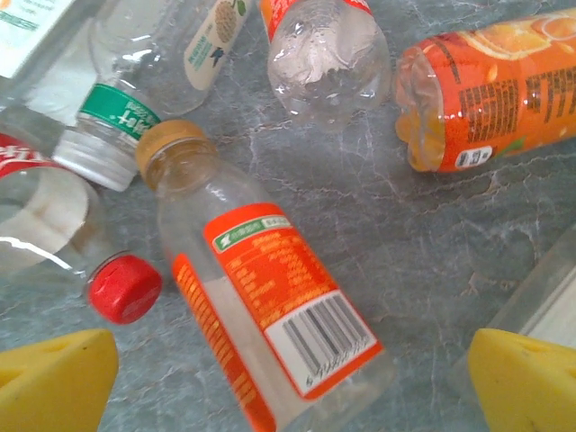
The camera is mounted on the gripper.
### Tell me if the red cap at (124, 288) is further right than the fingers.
No

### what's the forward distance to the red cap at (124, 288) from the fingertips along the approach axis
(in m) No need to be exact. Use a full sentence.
Ignoring sideways offset, the red cap at (124, 288) is ahead of the fingertips along the tool axis by 0.05 m.

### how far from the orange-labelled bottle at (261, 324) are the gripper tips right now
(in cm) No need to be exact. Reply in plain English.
Straight-line range from the fingertips to the orange-labelled bottle at (261, 324): 3 cm.

